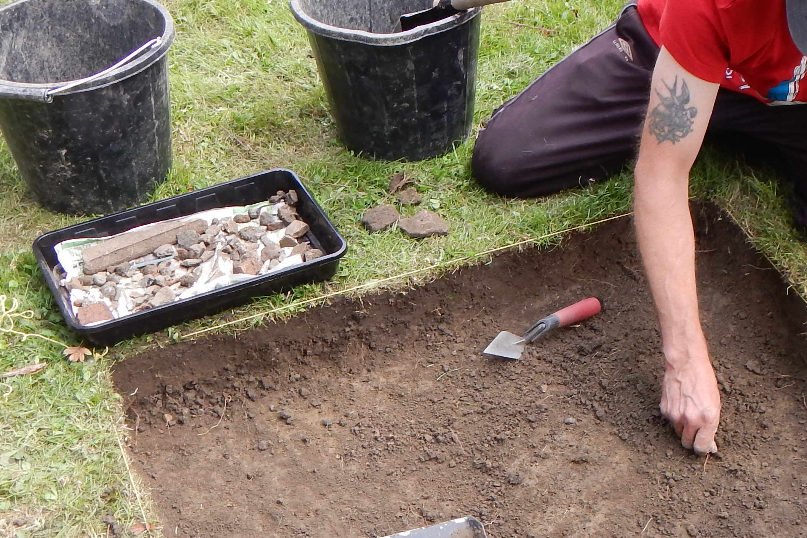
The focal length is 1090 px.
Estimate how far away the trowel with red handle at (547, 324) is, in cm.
347.9
